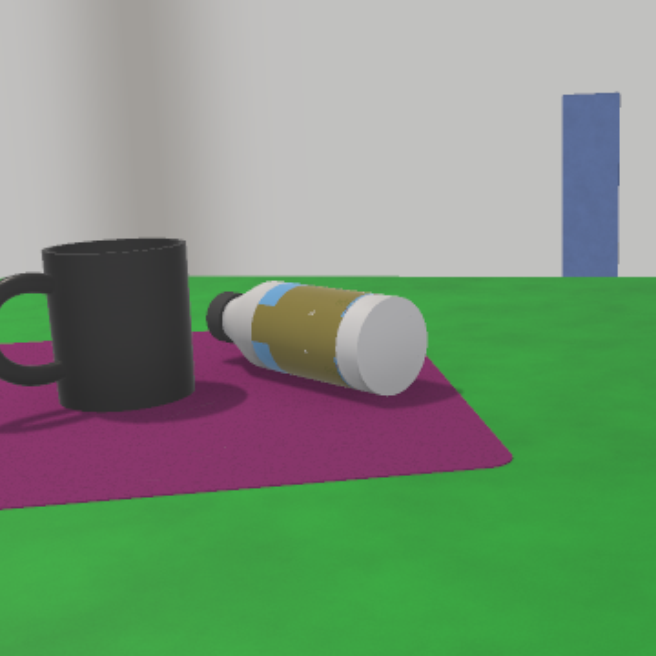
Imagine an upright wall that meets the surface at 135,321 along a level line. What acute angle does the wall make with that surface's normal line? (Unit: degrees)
89
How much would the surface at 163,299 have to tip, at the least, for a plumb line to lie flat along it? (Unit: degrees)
1
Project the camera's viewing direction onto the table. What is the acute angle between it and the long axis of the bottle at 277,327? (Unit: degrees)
41
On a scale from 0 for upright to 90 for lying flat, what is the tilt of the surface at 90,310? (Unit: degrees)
1
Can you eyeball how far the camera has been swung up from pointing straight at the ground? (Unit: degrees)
79
